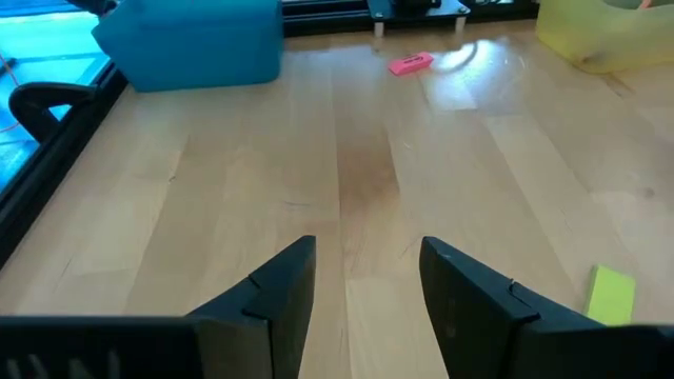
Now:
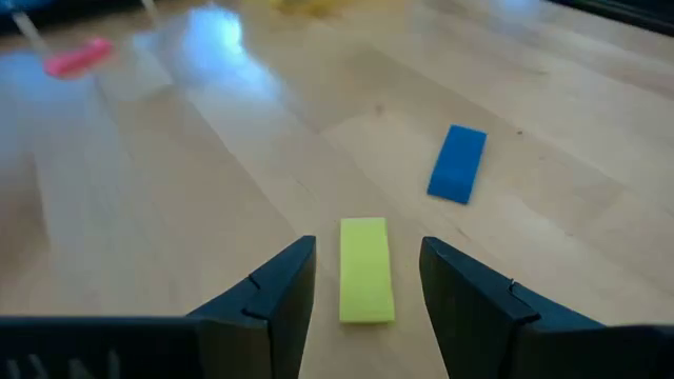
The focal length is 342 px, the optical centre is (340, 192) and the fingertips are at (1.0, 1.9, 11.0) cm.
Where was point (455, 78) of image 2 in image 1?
out of view
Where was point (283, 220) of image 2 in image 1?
[551, 248]
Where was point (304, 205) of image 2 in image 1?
[569, 244]
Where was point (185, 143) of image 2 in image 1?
[484, 160]
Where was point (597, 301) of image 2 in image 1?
out of view
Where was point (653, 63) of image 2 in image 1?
out of view
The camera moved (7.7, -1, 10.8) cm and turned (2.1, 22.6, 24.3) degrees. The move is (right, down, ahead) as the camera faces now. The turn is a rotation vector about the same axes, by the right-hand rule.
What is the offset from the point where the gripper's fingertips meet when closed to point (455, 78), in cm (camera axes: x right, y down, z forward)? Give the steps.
In image 1: out of view, so can't triangulate
Estimated depth ≈ 23.5 cm
Right of the camera = (x - centre x) * depth / focal length = (455 - 340) * 23.5 / 342 = 7.9 cm
Down from the camera = (y - centre y) * depth / focal length = (78 - 192) * 23.5 / 342 = -7.8 cm
Offset = (right, down, depth) - fingertips = (7.9, -7.8, 23.5) - (1.0, 1.9, 11.0) = (6.9, -9.7, 12.5) cm
Between the fingers? no
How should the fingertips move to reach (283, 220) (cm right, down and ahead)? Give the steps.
In image 1: (551, 248)
Lens distortion: small
With the camera's turn undone = (551, 248) rotated by (-2.1, -22.6, -24.3) degrees = (404, 199)
Disparity in x = 404 - 283 = 121 px
Pixels from centre = 404 - 340 = 64 px
Depth = (focal length * move right - pixels from centre * move ahead) / disparity = (342 * 7.7 - 64 * 10.8) / 121 = (2633.4 - 691.2) / 121 = 1942.2 / 121 = 16.1 cm
Right of the camera = (x - centre x) * depth / focal length = (283 - 340) * 16.1 / 342 = -2.7 cm
Down from the camera = (y - centre y) * depth / focal length = (220 - 192) * 16.1 / 342 = 1.3 cm
Offset = (right, down, depth) - fingertips = (-2.7, 1.3, 16.1) - (1.0, 1.9, 11.0) = (-3.7, -0.6, 5.1) cm
Between the fingers? no
